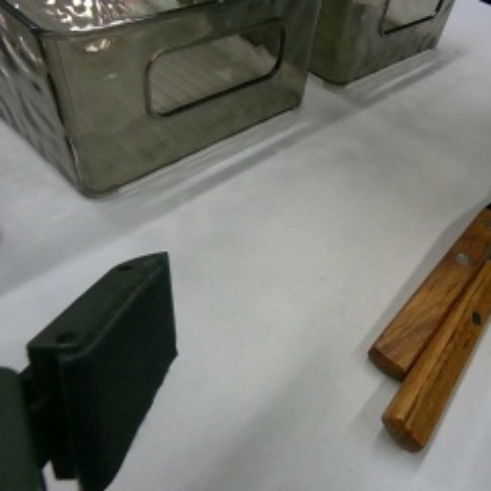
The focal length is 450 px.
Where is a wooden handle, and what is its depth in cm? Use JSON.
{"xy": [412, 416], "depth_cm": 14.3}
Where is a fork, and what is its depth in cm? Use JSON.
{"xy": [402, 340], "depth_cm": 16.7}
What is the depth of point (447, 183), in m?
0.26
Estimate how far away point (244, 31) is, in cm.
20.7
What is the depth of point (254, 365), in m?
0.16
